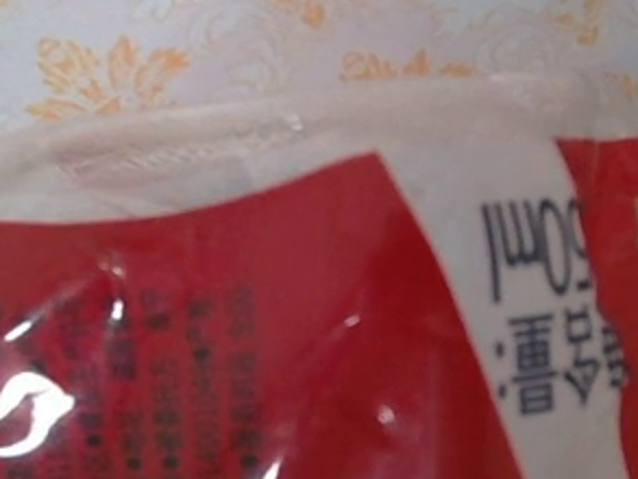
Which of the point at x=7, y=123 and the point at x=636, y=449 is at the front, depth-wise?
the point at x=636, y=449
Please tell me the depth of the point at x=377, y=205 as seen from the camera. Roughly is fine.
~6 cm
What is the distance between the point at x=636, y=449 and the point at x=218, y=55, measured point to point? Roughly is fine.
~23 cm
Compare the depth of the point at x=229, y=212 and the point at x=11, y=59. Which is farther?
the point at x=11, y=59
